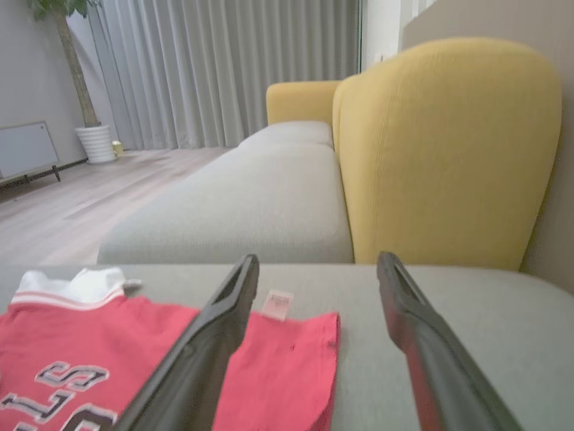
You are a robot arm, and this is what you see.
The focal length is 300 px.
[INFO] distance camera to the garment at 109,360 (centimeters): 27.5
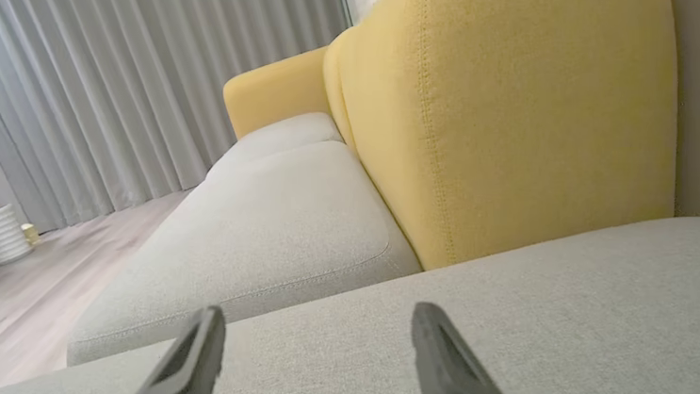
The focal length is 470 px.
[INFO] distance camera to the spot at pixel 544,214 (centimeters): 58.2
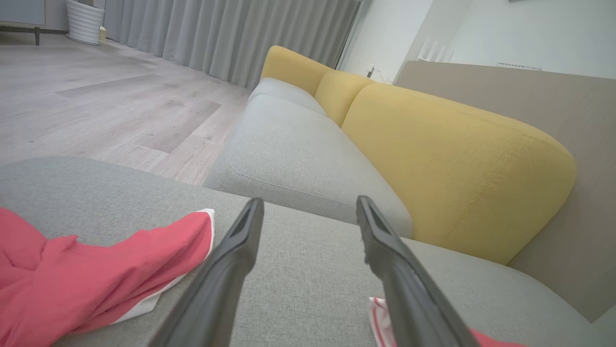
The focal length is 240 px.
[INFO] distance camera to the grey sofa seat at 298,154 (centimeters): 65.8
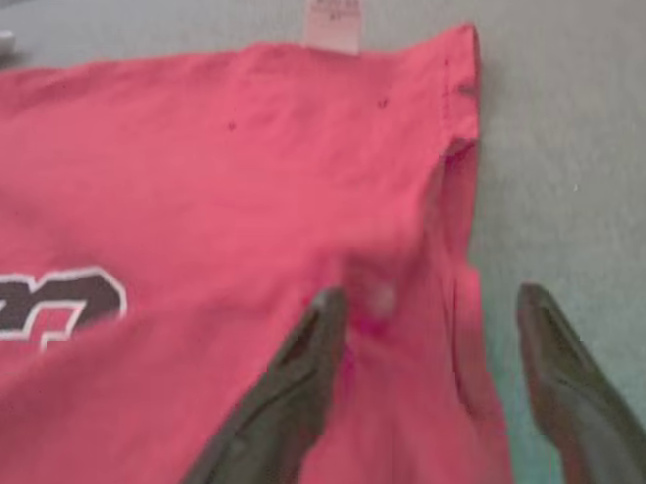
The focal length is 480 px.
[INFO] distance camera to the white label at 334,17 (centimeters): 22.3
